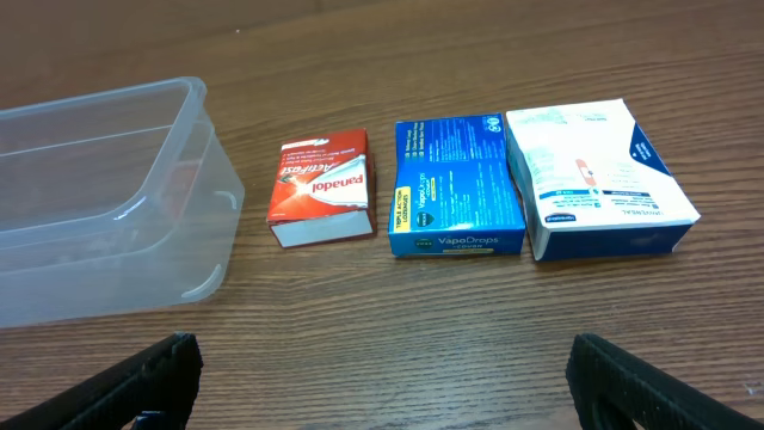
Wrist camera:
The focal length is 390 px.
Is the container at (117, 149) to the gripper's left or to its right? It's left for the container at (117, 149).
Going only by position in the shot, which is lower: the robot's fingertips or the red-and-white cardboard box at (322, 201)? In the shot, the robot's fingertips appear lower than the red-and-white cardboard box at (322, 201).
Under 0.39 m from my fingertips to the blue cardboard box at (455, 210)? Yes
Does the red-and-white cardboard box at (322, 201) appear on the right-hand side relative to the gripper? No
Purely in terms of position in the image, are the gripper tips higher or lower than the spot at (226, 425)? The gripper tips are higher in the image.
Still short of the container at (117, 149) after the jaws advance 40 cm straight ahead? No
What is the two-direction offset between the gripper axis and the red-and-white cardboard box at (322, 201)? You'd move 0.039 m to the left and 0.032 m down.
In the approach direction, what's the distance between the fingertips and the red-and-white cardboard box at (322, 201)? I'd say 0.174 m.
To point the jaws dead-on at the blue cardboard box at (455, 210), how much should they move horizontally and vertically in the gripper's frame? The sideways and vertical offset from the gripper's axis to the blue cardboard box at (455, 210) is 0.047 m to the right and 0.027 m down.
